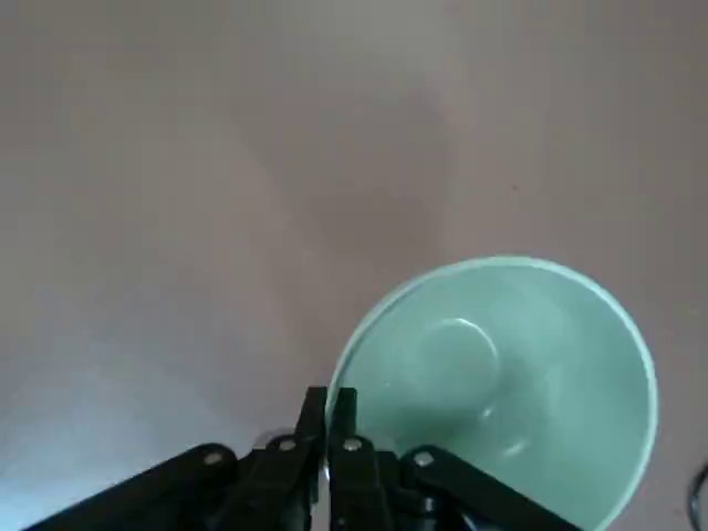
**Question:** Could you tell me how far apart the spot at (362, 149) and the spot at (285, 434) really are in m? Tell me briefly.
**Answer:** Roughly 0.209 m in a straight line.

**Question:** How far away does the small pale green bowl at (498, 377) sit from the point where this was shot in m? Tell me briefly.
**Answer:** Somewhere near 0.185 m.

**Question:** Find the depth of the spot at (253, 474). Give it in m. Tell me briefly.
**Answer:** 0.094 m, roughly.

